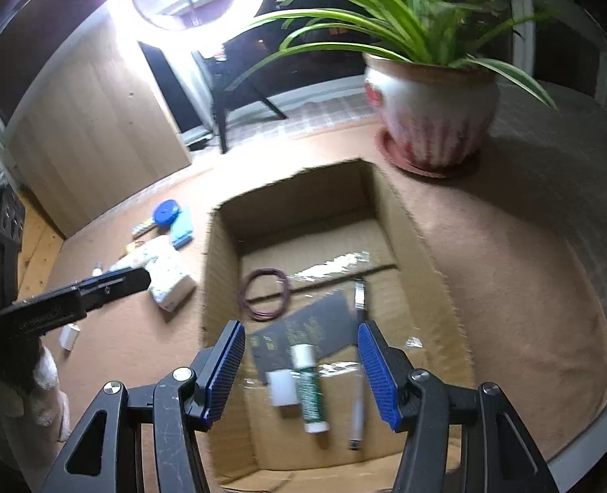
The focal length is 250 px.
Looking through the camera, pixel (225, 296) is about 0.221 m away.
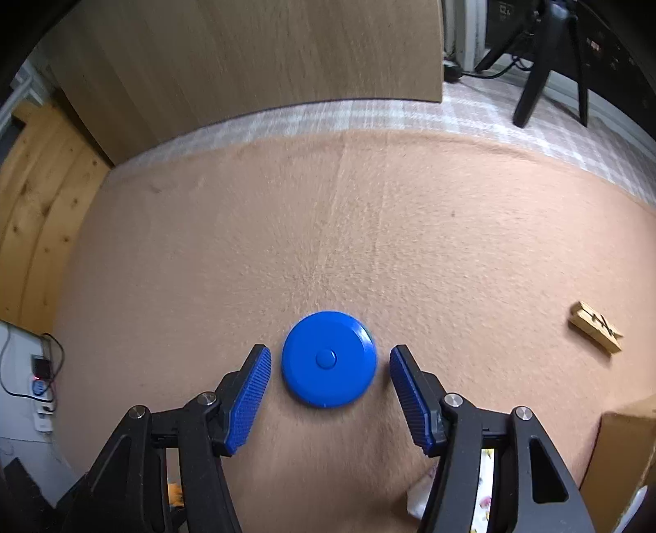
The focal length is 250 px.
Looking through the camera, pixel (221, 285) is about 0.170 m away.
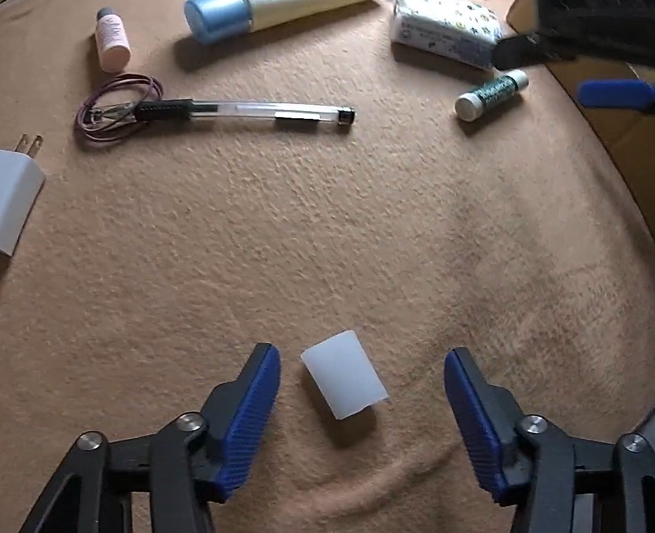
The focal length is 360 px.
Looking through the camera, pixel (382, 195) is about 0.166 m away.
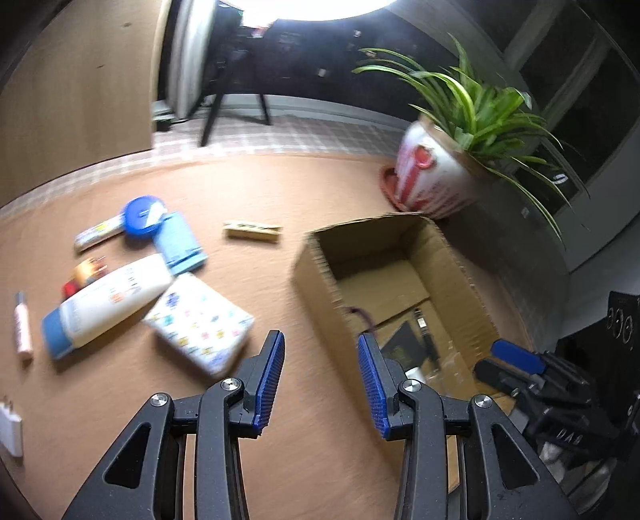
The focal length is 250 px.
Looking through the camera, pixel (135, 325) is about 0.170 m away.
